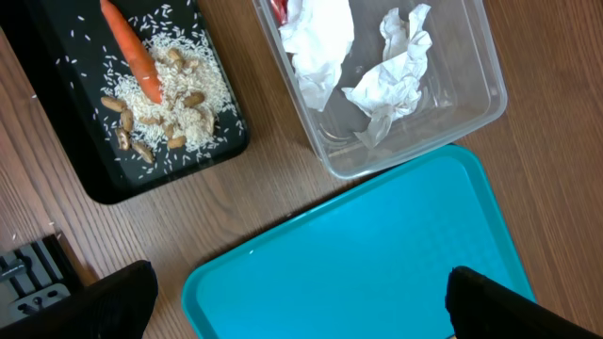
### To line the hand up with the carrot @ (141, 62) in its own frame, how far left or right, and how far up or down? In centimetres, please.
To center the carrot @ (141, 62) on the tool axis, the gripper moves 17.0 centimetres to the left and 3.4 centimetres up.

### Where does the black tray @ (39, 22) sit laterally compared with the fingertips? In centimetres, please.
Something like 28.6 centimetres to the left.

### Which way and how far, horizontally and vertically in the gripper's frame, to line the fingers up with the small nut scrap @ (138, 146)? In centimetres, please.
Move 18.9 centimetres to the left and 5.7 centimetres down.

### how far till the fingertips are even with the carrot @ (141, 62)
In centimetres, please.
Around 26.7 centimetres to go.

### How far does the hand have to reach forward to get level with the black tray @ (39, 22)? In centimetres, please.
The black tray @ (39, 22): 29.4 centimetres.

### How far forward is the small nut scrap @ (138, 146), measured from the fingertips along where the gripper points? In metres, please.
I'd say 0.256 metres.

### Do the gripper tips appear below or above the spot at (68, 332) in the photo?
In the photo, the gripper tips are above the spot at (68, 332).

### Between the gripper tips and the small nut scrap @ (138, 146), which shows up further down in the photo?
The gripper tips are further down in the photo.

